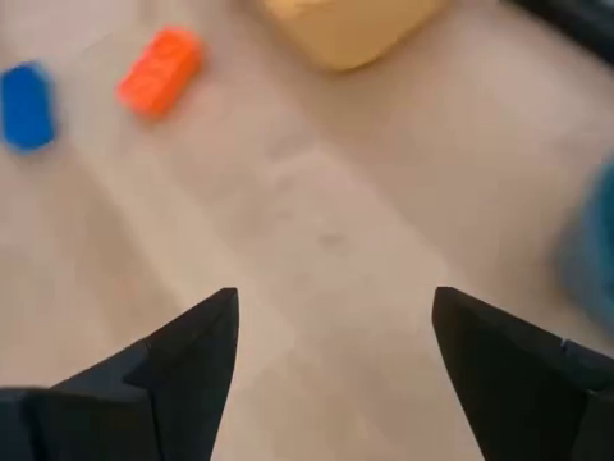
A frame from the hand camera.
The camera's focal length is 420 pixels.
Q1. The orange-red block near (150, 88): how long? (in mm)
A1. Best guess, 70 mm.

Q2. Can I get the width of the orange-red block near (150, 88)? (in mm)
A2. 36 mm or so.

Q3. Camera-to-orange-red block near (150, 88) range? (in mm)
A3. 289 mm, roughly.

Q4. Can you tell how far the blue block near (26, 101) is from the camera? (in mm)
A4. Around 306 mm.

